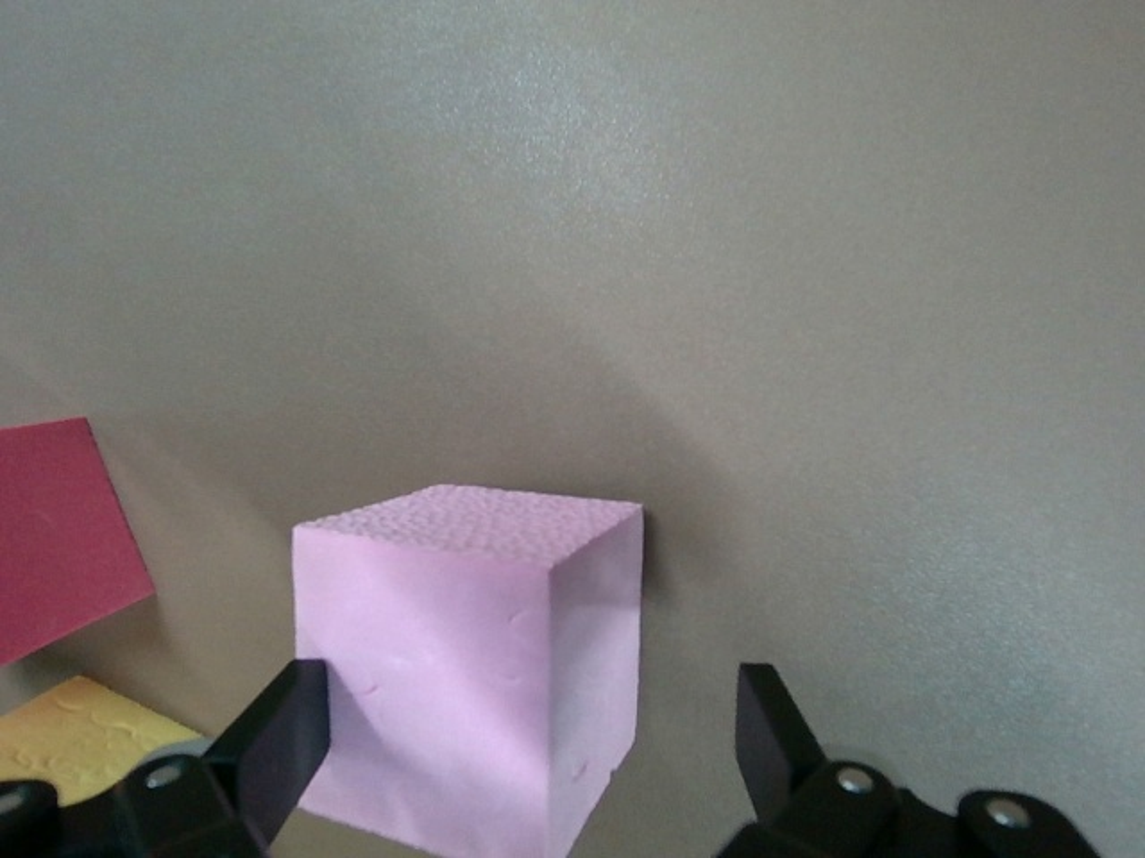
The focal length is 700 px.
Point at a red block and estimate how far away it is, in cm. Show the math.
Location: (74, 567)
Endpoints: (76, 419), (76, 630)
Size in pixels = 630 − 419 = 211 px
Real size ≈ 6.2 cm
Distance from the camera = focal length × real size ÷ size in pixels = 700 × 6.2 ÷ 211 = 20.6 cm
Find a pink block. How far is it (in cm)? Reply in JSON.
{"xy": [471, 615], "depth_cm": 13.5}
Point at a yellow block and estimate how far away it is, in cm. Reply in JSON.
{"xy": [81, 733], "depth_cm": 20.3}
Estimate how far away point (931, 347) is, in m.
0.17
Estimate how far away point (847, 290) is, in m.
0.17
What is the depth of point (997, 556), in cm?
17.8
